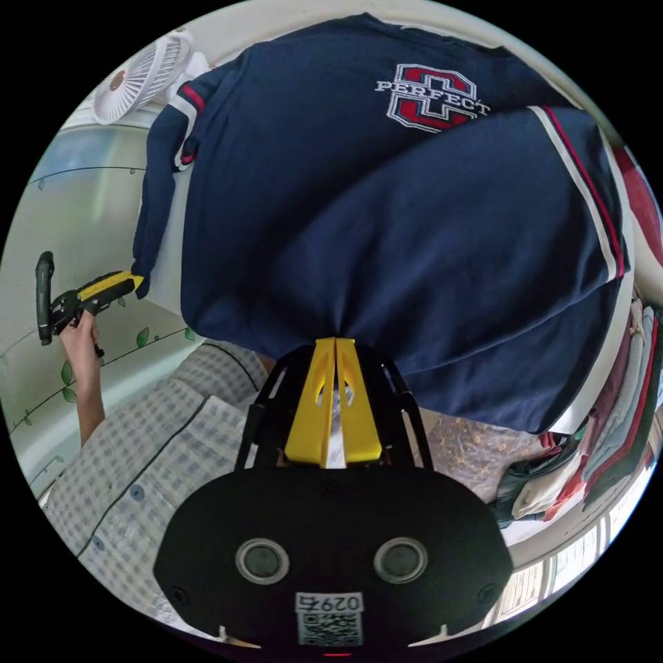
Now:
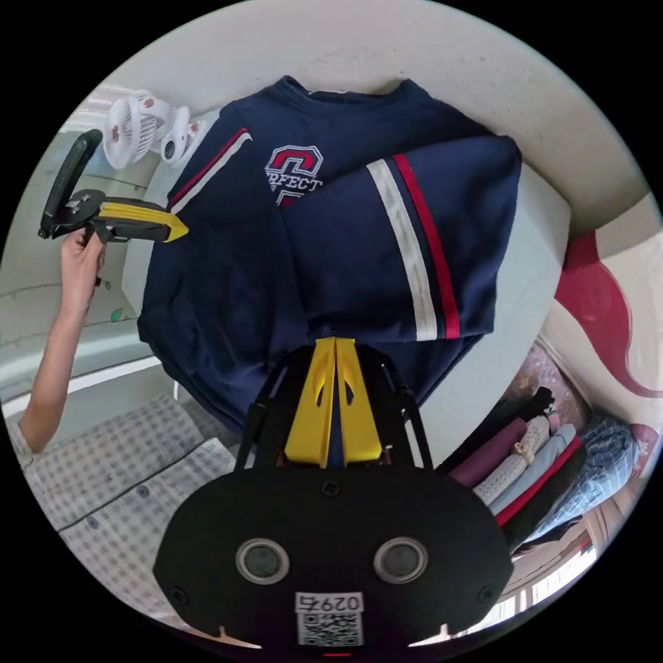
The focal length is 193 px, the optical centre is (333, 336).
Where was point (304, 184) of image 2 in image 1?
[469, 104]
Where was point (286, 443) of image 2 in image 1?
on the gripper
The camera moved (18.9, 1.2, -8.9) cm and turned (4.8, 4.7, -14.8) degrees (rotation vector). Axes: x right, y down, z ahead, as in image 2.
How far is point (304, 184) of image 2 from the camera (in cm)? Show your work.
Same point in image 1: (469, 104)
Lens distortion: too large to triangulate
Depth ≈ 17.4 cm
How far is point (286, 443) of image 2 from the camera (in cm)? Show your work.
Same point in image 1: it moves with the camera, so can't triangulate
Depth ≈ 6.1 cm
